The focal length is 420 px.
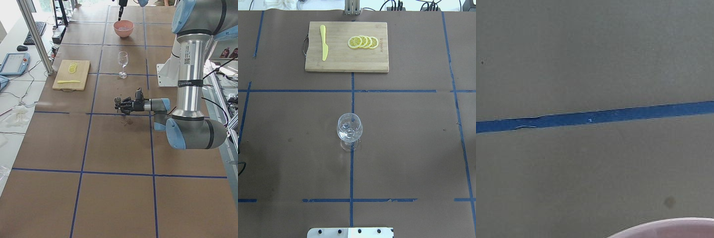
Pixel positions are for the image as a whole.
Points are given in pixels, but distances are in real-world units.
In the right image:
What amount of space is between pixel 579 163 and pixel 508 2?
6.40 inches

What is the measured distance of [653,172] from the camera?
32.3 centimetres

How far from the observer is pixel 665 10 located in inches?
14.15

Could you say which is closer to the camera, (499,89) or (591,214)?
(591,214)

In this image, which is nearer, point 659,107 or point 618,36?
point 659,107

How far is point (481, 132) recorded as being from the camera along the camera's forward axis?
35.7 cm

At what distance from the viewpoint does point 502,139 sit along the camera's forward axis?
1.155ft

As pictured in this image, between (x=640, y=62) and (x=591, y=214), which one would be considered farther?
(x=640, y=62)

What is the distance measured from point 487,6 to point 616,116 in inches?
6.22

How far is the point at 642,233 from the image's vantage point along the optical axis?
222 mm

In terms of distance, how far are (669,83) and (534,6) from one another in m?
0.14

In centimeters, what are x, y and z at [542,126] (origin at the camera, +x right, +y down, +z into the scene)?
(-4.3, 0.7, 34.9)

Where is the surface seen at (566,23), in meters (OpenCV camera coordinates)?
(-0.025, -0.082, 0.372)

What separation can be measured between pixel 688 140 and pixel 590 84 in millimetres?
93

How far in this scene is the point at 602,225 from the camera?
1.045ft

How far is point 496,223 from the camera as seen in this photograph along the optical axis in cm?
33.3

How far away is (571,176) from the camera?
33.3cm

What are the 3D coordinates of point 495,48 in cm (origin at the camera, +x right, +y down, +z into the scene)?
(-8.7, -6.1, 37.7)

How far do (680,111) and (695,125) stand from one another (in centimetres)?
1.6

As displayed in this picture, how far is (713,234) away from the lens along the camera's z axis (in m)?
0.23
